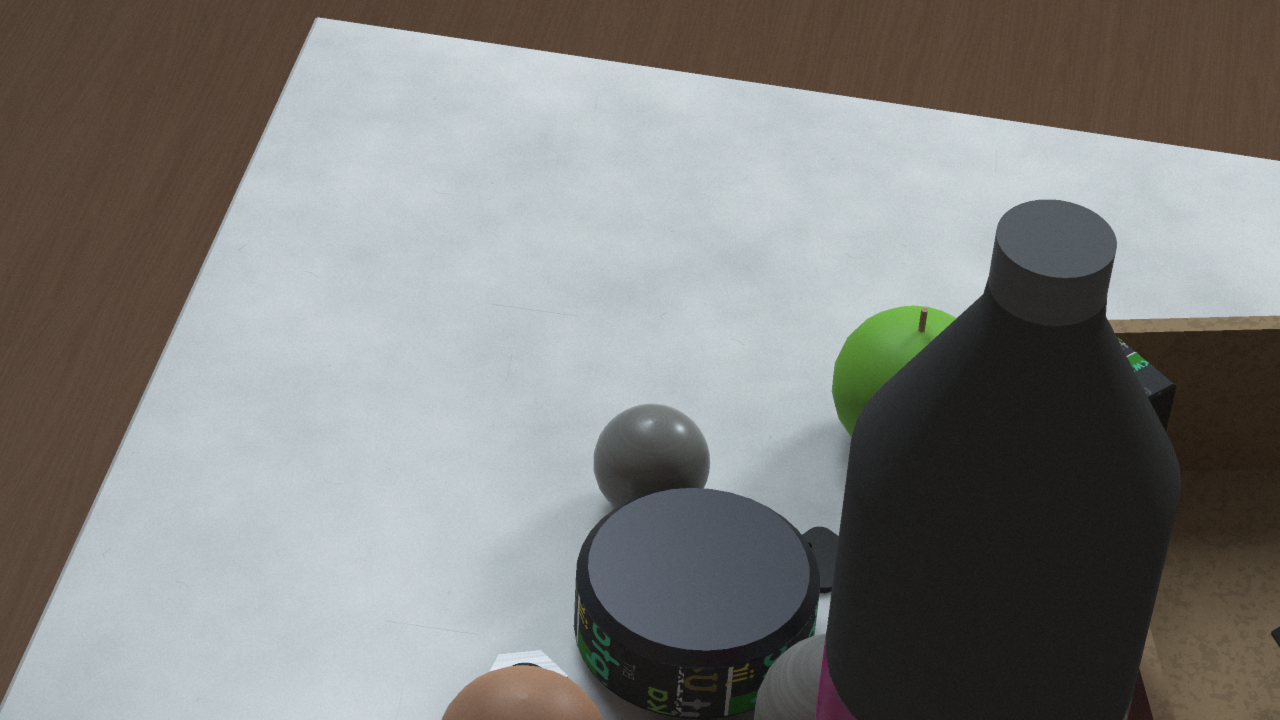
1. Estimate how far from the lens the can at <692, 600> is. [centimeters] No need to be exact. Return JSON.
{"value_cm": 101}
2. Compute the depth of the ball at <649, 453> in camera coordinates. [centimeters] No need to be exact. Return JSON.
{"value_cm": 106}
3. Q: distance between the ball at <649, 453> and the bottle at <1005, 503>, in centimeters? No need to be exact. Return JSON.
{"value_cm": 32}
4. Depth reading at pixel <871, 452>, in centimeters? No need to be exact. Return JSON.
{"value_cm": 77}
